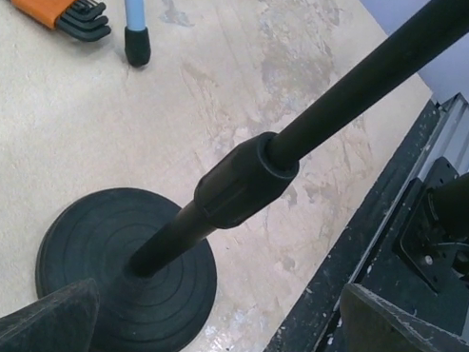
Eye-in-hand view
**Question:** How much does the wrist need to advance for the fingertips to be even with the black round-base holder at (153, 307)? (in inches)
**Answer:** 1.6 in more.

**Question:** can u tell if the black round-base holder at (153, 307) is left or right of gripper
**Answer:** Left for the black round-base holder at (153, 307).

